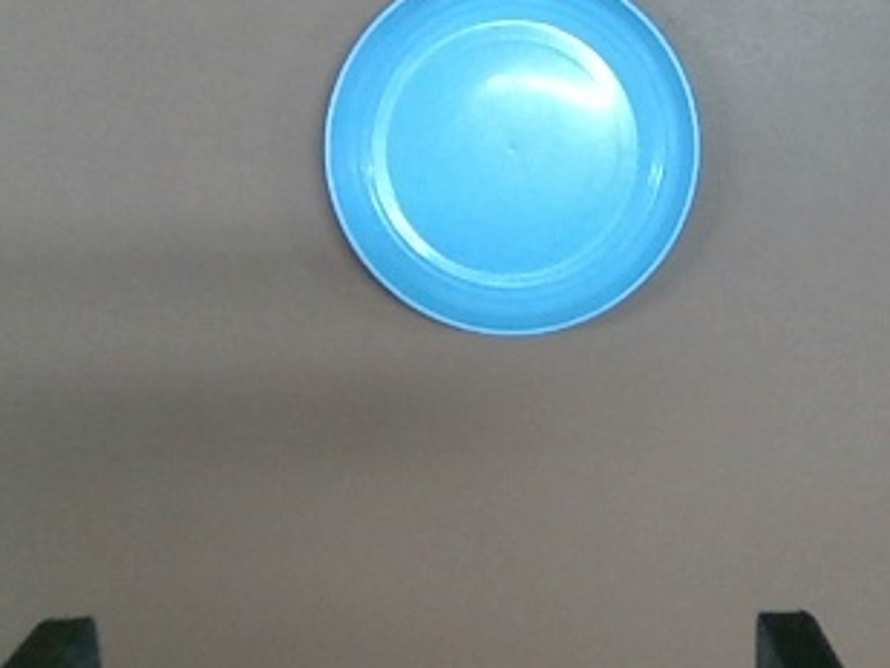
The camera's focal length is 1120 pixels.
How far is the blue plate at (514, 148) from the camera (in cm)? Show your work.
Real span: about 19.6 cm
Edges: (326, 148), (698, 148)
Apparent span = 698 - 326 = 372 px
Distance from the camera = focal length * real span / apparent span = 1120 * 19.6 / 372 = 59.0 cm
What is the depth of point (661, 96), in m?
0.592
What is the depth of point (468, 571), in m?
0.634
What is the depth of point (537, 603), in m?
0.635
